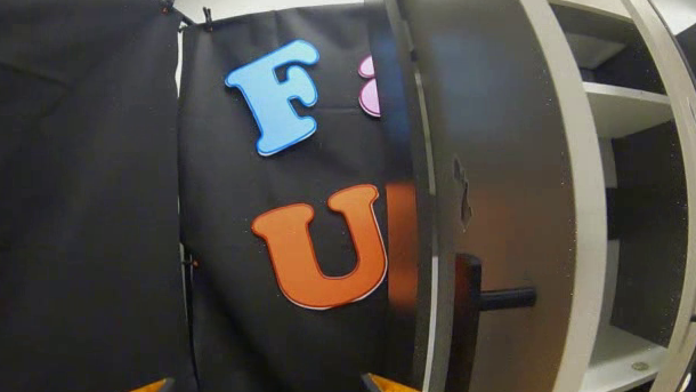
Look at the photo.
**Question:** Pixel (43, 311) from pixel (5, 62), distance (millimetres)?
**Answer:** About 210 millimetres, straight-line.

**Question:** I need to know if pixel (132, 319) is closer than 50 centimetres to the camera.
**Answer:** Yes

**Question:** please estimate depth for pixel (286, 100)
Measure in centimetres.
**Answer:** Close to 36.8 centimetres.

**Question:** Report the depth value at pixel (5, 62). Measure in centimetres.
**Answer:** I'd estimate 14.9 centimetres.

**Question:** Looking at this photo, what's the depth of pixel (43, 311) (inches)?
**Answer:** The depth is 7.1 inches.

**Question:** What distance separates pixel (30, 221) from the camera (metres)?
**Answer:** It's 0.180 metres away.

